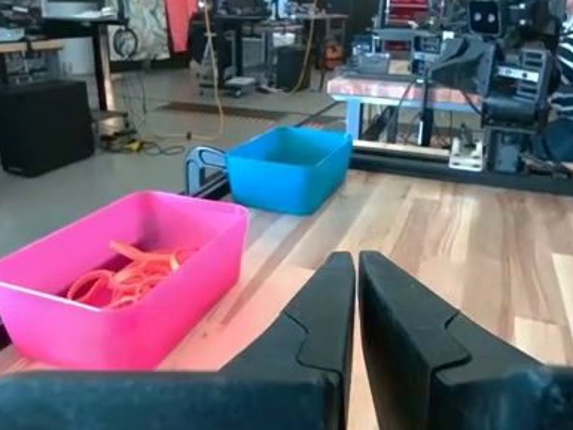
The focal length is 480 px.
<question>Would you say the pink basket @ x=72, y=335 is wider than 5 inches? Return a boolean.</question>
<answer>True</answer>
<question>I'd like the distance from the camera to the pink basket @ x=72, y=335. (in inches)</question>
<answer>12 inches.</answer>
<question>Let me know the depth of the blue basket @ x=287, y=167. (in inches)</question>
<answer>23 inches.</answer>
